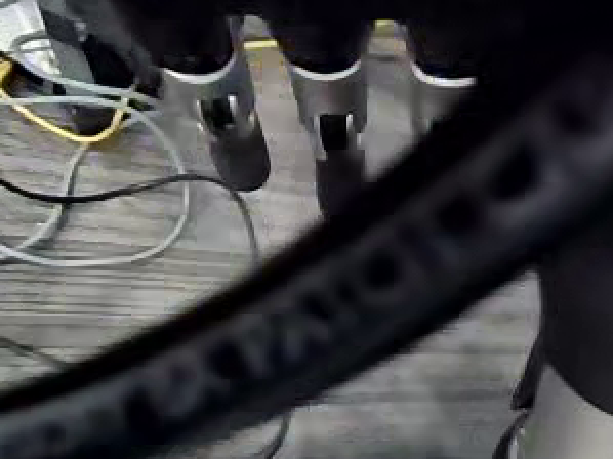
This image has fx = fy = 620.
### how far away is the point at column 25, row 58 from the camera in this shot
[cm]
63.9 centimeters.

### 40 centimeters: is the point at column 347, row 132 farther than that from the camera?
Nope.

### In terms of depth, which comes first from the camera: the point at column 144, row 380 or the point at column 359, row 414?
The point at column 144, row 380.

### Which one is less deep in the scene, the point at column 544, row 207 or the point at column 333, row 449?
The point at column 544, row 207.

### Distance, the point at column 25, row 58 to the point at column 544, row 207? [cm]
65.3 centimeters.

